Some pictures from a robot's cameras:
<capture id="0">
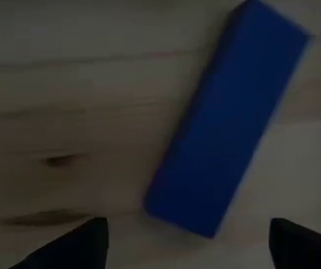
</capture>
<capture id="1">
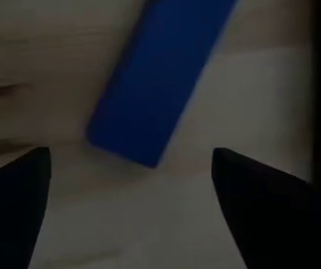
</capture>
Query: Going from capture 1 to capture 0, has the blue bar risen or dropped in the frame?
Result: dropped
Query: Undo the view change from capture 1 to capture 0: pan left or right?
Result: right
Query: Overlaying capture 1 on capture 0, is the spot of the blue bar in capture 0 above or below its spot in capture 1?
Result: below
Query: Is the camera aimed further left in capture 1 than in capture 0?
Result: no
